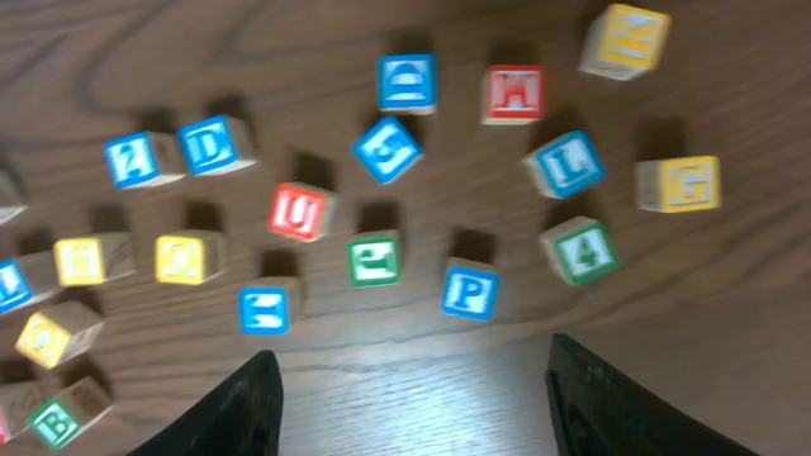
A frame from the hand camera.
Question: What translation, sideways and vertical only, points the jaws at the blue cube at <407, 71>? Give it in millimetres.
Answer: Right 2mm; up 54mm

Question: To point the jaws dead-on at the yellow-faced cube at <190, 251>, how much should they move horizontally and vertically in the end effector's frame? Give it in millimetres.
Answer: Left 136mm; down 52mm

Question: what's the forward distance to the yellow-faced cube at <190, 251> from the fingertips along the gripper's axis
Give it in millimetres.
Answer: 159mm

